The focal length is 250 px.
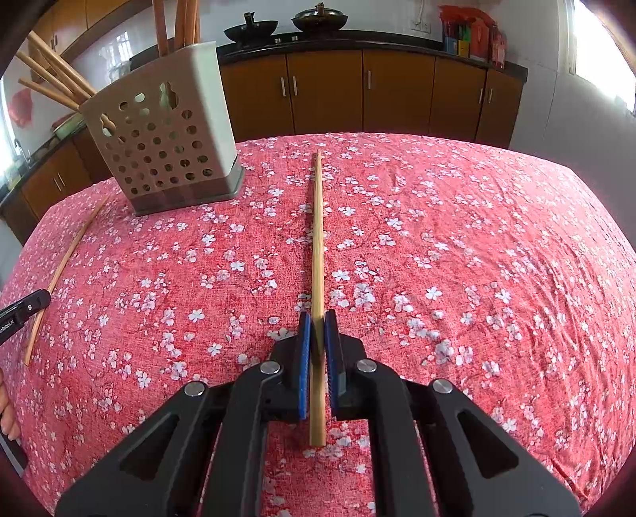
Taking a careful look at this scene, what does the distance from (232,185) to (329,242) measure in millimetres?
108

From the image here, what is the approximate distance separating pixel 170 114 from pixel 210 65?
0.05 metres

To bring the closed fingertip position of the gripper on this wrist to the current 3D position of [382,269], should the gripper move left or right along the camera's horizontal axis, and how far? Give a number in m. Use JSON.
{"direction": "right", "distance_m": 0.040}

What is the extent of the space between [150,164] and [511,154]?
1.617 ft

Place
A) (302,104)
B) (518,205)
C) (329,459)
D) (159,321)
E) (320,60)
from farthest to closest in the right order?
(302,104) → (320,60) → (518,205) → (159,321) → (329,459)

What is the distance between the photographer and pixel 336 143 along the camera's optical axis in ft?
0.89

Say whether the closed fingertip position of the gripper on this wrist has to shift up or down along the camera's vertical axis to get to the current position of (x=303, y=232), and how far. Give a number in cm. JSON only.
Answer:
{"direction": "up", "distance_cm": 5.5}

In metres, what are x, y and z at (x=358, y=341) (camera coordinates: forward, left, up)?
(0.096, -0.017, -0.034)

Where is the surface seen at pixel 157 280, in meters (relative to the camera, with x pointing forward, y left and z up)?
(0.153, 0.118, -0.017)

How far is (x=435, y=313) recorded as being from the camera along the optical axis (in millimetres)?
128

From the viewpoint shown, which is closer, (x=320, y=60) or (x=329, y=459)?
(x=329, y=459)

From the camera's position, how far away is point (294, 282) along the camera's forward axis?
0.15m

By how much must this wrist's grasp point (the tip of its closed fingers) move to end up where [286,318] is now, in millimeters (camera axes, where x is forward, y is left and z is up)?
(3, 19, 3)

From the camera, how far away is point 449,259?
0.15 m

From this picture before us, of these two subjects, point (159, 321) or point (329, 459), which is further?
point (159, 321)

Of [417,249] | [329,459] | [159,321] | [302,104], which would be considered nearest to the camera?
[329,459]

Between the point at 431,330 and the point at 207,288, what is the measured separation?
13.8cm

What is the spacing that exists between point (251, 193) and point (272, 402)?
18.6 centimetres

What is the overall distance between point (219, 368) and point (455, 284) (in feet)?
0.49

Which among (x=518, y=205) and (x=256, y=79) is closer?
(x=518, y=205)

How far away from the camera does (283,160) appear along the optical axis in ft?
0.82

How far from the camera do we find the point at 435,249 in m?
0.16

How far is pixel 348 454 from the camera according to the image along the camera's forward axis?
84 millimetres

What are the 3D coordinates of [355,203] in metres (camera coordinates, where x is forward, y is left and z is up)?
(0.195, -0.031, 0.044)

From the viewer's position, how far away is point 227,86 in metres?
0.94

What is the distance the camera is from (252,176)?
0.761 ft

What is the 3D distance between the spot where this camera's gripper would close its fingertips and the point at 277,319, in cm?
2.4
